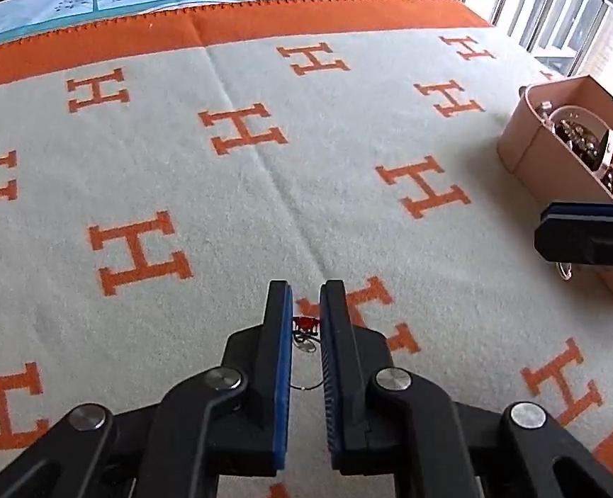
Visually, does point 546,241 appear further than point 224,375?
Yes

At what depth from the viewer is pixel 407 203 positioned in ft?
0.834

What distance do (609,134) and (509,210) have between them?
0.335ft

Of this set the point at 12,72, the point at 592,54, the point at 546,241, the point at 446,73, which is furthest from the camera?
the point at 592,54

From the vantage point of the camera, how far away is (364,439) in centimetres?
7.5

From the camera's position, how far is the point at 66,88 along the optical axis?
274 millimetres

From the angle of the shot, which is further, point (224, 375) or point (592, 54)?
point (592, 54)

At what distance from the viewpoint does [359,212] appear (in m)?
0.246

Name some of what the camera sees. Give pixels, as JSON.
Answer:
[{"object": "small red-stone earring", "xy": [304, 329]}]

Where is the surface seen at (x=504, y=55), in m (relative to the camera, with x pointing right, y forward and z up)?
(0.210, 0.390, 0.195)

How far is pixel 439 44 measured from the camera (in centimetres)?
37.8

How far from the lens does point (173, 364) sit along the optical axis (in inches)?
7.23

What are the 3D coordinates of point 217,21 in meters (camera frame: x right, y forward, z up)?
(-0.080, 0.347, 0.202)

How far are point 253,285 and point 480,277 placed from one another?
0.408 ft

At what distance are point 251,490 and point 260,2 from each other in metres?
0.407

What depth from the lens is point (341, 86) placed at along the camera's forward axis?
0.313 m

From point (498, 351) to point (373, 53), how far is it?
26.9 cm

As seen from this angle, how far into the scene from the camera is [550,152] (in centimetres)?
24.8
